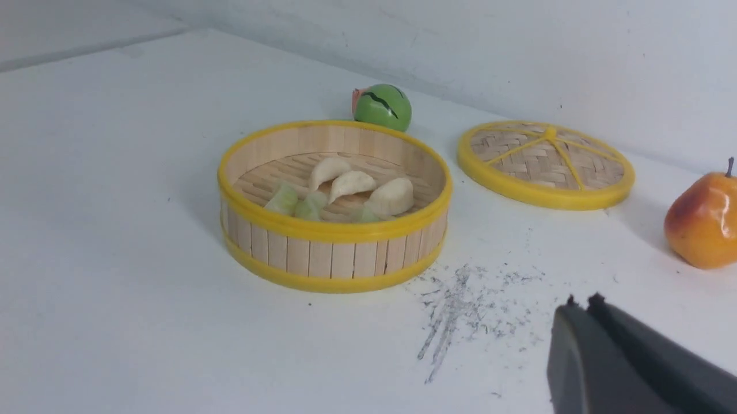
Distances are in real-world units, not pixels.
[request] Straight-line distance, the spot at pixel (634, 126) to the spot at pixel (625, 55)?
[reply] Just about 9.9 centimetres.
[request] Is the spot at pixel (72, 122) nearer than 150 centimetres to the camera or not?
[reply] yes
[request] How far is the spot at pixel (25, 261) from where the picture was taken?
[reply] About 46.7 centimetres from the camera.
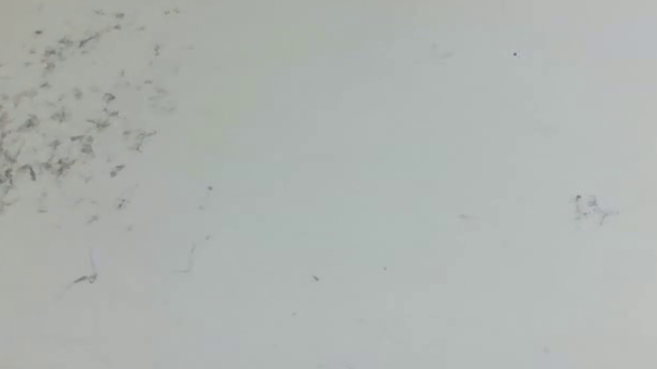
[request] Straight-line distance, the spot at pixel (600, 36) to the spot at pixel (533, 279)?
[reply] Just about 13.1 centimetres.
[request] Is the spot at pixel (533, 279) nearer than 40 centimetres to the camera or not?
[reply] yes
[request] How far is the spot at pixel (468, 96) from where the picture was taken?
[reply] About 36.2 centimetres from the camera.
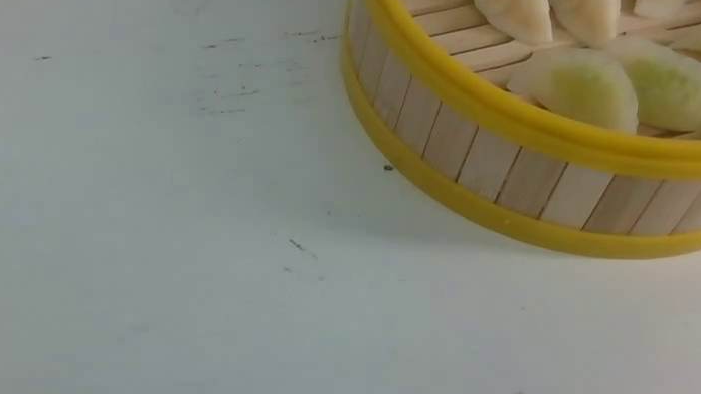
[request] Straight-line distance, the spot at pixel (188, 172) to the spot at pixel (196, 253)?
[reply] Just about 4.3 centimetres.
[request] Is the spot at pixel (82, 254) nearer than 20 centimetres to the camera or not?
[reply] no
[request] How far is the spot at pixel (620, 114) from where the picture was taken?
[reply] About 37.6 centimetres from the camera.
